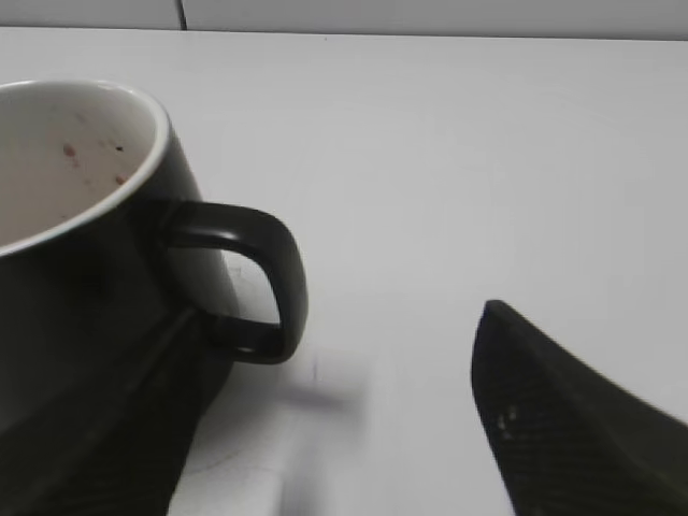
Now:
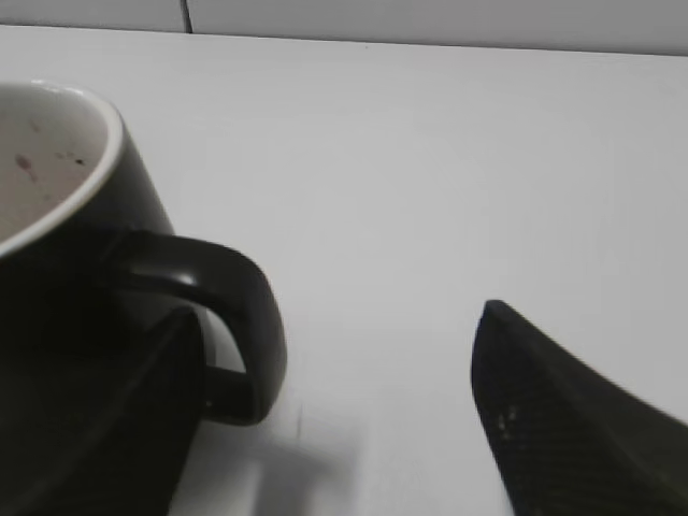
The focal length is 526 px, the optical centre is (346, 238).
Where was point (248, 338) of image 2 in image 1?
[281, 284]
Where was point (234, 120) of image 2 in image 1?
[234, 113]
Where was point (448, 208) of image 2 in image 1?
[434, 186]
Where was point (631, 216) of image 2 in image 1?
[595, 188]
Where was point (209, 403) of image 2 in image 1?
[243, 347]
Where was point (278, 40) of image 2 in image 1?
[269, 36]
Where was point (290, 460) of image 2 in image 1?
[309, 398]
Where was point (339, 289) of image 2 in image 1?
[341, 259]
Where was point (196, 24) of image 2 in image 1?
[190, 21]
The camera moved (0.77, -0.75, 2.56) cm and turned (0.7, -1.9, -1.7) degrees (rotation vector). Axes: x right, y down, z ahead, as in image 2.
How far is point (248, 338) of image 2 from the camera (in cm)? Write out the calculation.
Same point in image 1: (281, 284)
Lens distortion: small
Without the rotation = (281, 284) rotated by (-0.7, 1.9, 1.7) degrees = (297, 289)
Shift in x = 297 - 248 = 49 px
Pixels from centre = 297 - 346 = -49 px
Depth = (focal length * move right - pixels from centre * move ahead) / shift = (526 * 0.77 - (-49) * 2.56) / 49 = (405.02 - (-125.44)) / 49 = 530.46 / 49 = 10.8 cm
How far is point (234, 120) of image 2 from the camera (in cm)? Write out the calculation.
Same point in image 1: (234, 113)
Lens distortion: small
Without the rotation = (234, 113) rotated by (-0.7, 1.9, 1.7) degrees = (256, 118)
Shift in x = 256 - 234 = 22 px
Pixels from centre = 256 - 346 = -90 px
Depth = (focal length * move right - pixels from centre * move ahead) / shift = (526 * 0.77 - (-90) * 2.56) / 22 = (405.02 - (-230.4)) / 22 = 635.42 / 22 = 28.9 cm
